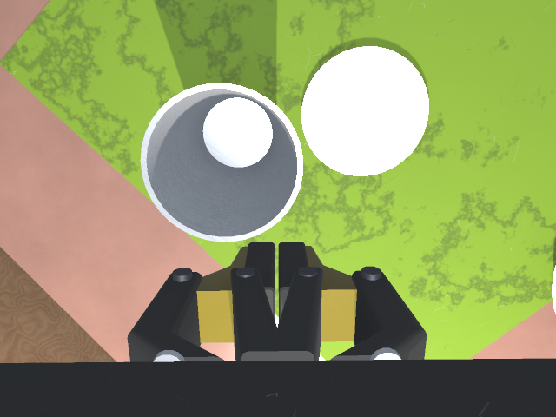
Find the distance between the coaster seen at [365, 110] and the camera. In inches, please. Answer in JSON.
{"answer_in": 12.6}
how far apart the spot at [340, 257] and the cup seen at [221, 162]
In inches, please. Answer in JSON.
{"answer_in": 5.0}
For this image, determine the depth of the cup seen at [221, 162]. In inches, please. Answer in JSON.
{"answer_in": 13.0}
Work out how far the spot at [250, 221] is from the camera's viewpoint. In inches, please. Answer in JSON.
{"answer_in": 9.6}
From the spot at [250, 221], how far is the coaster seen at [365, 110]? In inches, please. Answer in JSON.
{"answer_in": 5.4}
